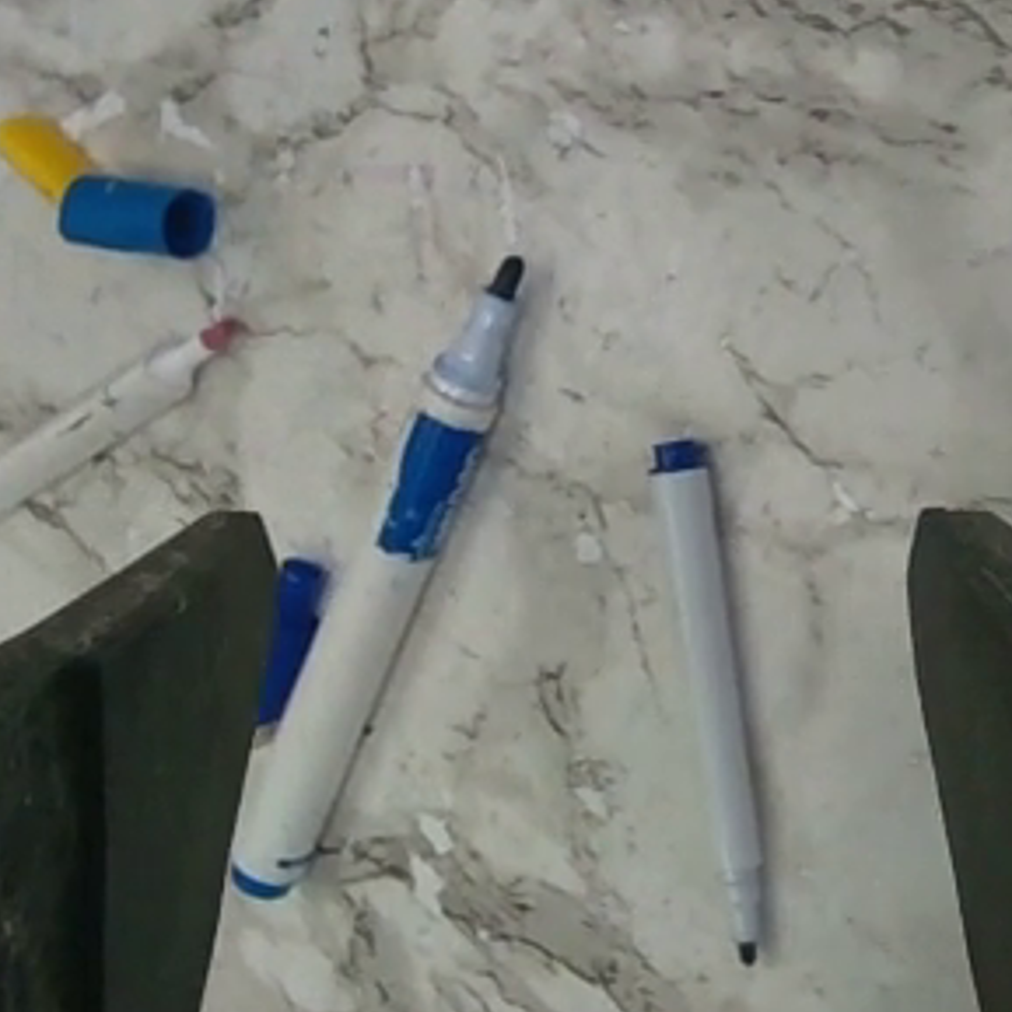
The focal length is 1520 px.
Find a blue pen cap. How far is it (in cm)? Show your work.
Location: (141, 218)
Opposite edges: (61, 205), (214, 227)
Span in pixels = sqrt((214 - 61)^2 + (227 - 205)^2) = 155 px
Real span: about 3.3 cm
Distance from the camera = focal length * real span / span in pixels = 1520 * 3.3 / 155 = 32.4 cm
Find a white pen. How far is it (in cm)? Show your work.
Location: (677, 463)
Opposite edges: (674, 443), (763, 929)
Span in pixels = sqrt((763 - 674)^2 + (929 - 443)^2) = 494 px
Real span: about 8.2 cm
Distance from the camera = focal length * real span / span in pixels = 1520 * 8.2 / 494 = 25.2 cm
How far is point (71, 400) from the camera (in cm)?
33.9
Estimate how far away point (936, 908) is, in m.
0.238
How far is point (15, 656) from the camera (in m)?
0.102
